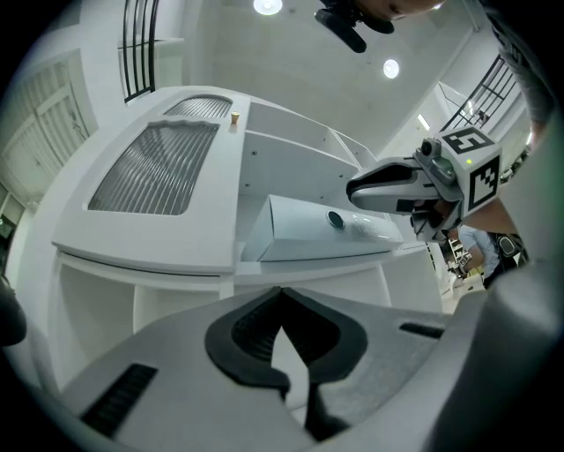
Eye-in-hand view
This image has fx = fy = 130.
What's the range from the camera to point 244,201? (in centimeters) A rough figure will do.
about 47 cm
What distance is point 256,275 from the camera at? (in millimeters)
about 150 mm
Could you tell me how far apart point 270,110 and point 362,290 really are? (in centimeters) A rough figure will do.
about 85 cm
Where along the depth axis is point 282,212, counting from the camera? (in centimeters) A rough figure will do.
about 14 cm
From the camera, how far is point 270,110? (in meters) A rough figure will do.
about 0.46 m
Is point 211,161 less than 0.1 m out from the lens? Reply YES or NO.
NO
